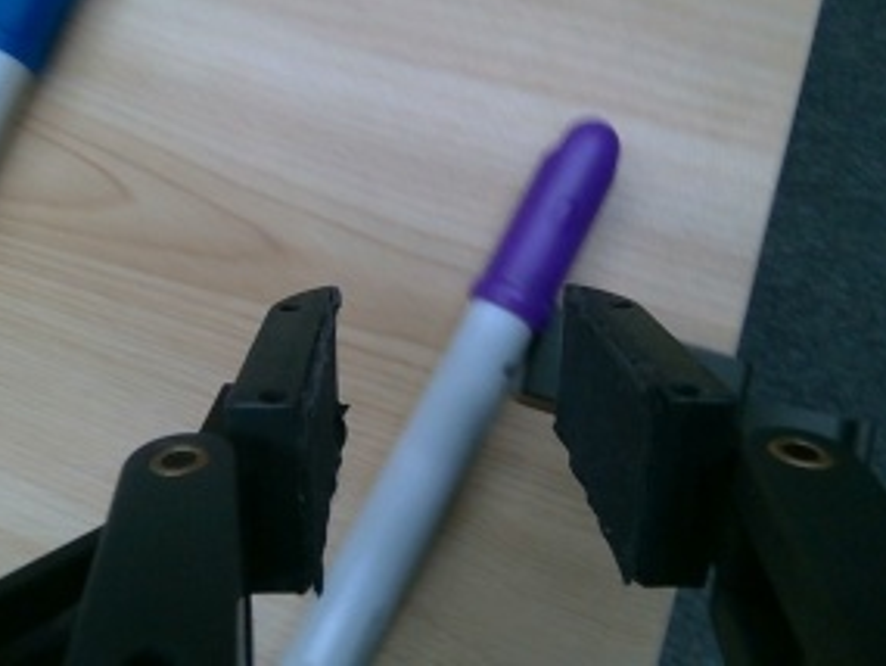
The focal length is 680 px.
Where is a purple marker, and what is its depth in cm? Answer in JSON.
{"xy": [517, 290], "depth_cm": 13.9}
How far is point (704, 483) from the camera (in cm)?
7.2
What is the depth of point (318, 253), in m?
0.15
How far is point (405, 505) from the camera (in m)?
0.13
